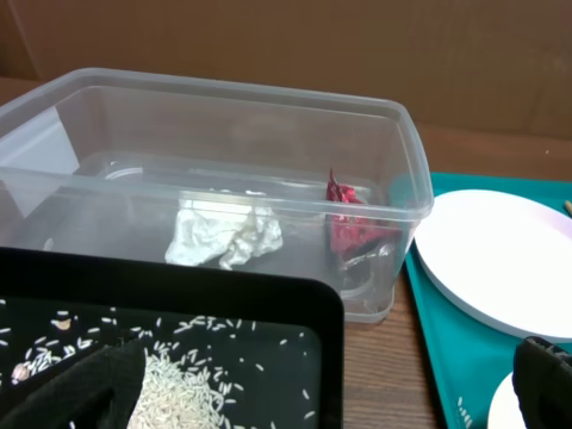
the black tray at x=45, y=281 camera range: 0.267 m
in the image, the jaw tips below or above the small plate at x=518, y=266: below
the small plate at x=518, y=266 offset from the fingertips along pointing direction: 0.227 m
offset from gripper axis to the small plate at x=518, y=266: right: 0.172 m / down: 0.126 m
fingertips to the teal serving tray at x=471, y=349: 0.224 m
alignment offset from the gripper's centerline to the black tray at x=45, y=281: left: 0.199 m / down: 0.087 m
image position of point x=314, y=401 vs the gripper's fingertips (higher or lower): lower
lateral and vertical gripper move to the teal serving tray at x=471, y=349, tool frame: right: 0.103 m / down: 0.141 m
